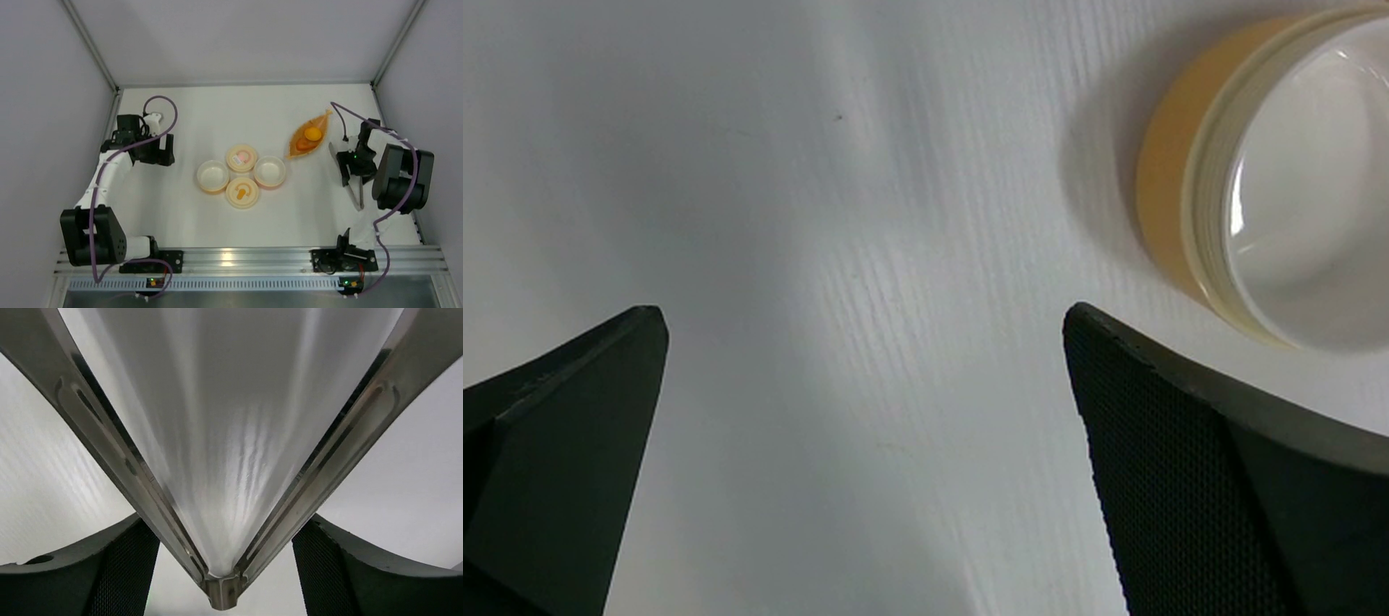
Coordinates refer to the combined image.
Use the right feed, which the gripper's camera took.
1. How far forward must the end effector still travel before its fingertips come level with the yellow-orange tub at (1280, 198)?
10.0 cm.
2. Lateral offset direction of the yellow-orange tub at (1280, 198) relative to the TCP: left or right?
Right.
